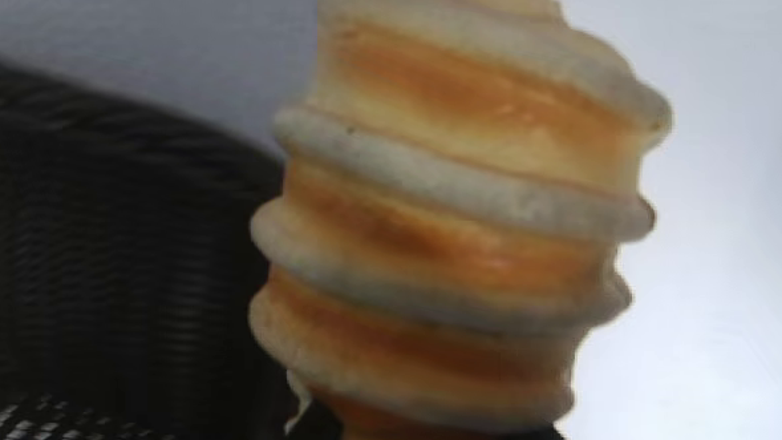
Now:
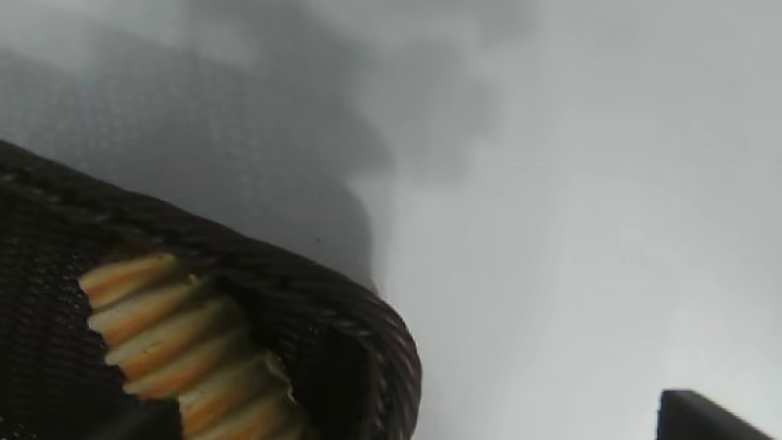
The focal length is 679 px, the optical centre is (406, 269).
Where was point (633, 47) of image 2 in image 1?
out of view
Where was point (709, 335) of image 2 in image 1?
out of view
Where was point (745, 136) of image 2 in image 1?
out of view
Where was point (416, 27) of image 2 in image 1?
out of view
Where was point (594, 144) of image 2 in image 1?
out of view
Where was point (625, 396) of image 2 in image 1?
out of view
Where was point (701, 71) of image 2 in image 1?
out of view
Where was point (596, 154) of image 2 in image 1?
out of view
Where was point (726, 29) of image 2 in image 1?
out of view
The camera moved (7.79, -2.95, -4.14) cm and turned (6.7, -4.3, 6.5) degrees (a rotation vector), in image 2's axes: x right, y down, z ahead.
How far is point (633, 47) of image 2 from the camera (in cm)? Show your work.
Match in image 1: out of view, so can't triangulate
Estimated depth ≈ 28.8 cm
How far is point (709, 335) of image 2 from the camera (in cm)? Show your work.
Match in image 1: out of view, so can't triangulate
Estimated depth ≈ 28.9 cm
